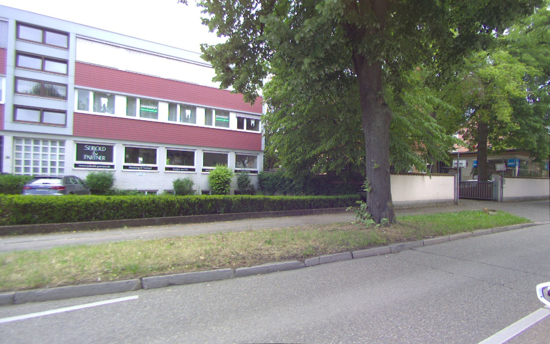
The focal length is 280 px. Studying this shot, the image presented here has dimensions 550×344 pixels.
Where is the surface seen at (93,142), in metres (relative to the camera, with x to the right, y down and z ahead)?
(-11.78, -1.97, 18.06)

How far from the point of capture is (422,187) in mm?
15519

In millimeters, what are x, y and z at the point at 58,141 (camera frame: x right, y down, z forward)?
(-13464, -1916, 17366)

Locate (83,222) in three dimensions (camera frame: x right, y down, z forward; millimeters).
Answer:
(-5283, 1266, 7689)

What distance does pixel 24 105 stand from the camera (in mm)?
18360

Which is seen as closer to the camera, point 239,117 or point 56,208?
point 56,208

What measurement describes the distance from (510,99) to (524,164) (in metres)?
20.4

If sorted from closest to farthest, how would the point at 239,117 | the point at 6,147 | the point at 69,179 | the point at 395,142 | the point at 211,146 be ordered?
the point at 395,142
the point at 69,179
the point at 6,147
the point at 211,146
the point at 239,117

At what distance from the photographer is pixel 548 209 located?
14.2 m

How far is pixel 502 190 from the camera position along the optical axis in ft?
67.7

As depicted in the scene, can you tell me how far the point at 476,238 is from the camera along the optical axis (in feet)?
24.1

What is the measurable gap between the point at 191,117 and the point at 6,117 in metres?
10.3

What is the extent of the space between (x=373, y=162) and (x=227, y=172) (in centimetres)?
1477

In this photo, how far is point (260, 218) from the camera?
898cm

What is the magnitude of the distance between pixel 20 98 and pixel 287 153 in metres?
15.7

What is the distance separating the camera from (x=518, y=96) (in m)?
17.5

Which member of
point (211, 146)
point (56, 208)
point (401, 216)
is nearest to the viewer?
point (56, 208)

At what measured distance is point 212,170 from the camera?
68.6 ft

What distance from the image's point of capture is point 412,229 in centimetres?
729

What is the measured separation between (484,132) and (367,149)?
1900cm

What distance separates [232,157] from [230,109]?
3.67 meters

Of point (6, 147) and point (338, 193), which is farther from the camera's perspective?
point (6, 147)

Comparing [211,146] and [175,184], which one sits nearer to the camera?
[175,184]
